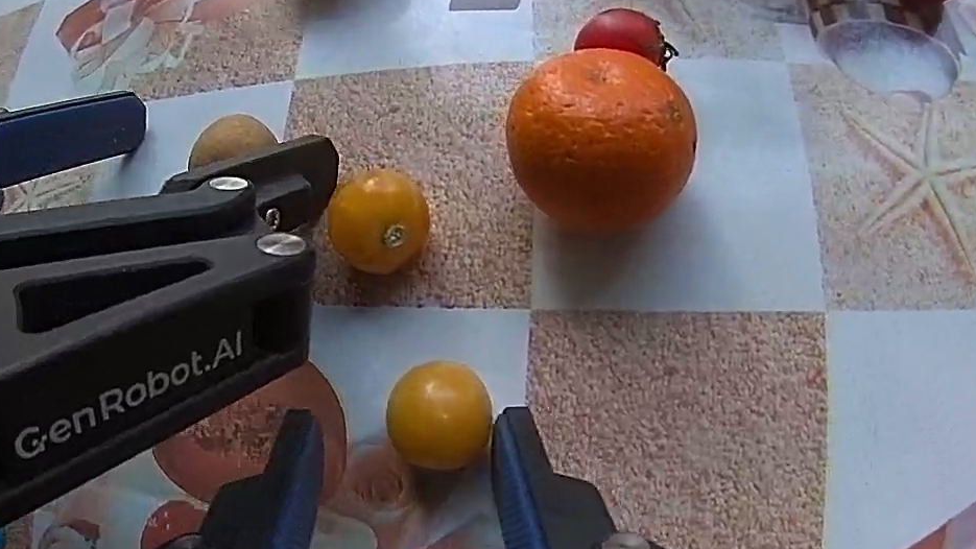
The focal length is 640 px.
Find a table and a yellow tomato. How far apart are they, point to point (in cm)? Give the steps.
Table: pixel (941, 388), depth ≈ 10.2 cm
Yellow tomato: pixel (438, 412), depth ≈ 11.8 cm
Offset in the image plane ≈ 11.1 cm
Depth offset = 11.8 - 10.2 = 1.6 cm
Straight-line distance = √(offset in the image plane² + depth offset²) = √(11.1² + 1.6²) = 11.2 cm
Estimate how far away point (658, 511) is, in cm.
11.5
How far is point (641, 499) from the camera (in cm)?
11.6
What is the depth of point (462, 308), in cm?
13.9
